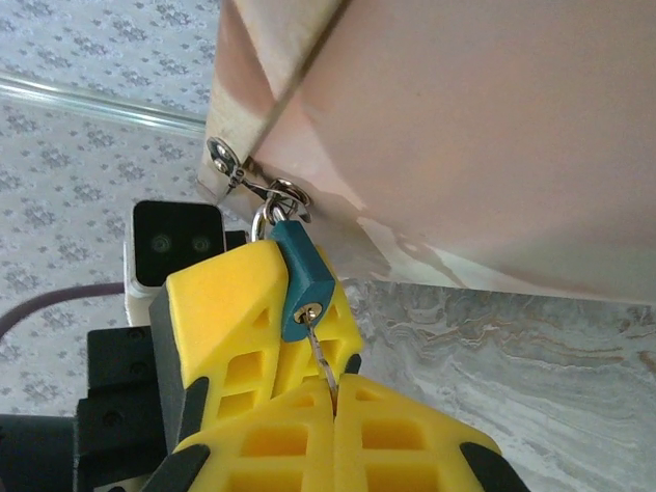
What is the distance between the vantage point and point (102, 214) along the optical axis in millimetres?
749

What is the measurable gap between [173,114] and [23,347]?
0.499 metres

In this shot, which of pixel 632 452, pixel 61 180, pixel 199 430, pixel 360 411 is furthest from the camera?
pixel 61 180

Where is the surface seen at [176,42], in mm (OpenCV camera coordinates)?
(-246, -332, 656)

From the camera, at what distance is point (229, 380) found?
108mm

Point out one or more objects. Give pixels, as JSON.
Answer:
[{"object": "key", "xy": [319, 352]}]

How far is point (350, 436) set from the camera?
2.61 inches

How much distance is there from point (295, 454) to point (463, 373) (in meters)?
0.181

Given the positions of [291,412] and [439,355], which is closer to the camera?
[291,412]

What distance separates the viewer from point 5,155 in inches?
28.39

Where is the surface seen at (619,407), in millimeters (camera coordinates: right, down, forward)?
(107, 59, 147)

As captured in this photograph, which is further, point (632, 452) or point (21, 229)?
point (21, 229)

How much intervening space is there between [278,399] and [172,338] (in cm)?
4.3

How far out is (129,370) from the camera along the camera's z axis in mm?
145

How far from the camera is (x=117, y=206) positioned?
762 millimetres

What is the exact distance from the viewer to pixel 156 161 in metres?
0.812

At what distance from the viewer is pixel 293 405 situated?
78 mm

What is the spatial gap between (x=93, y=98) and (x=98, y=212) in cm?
22.7
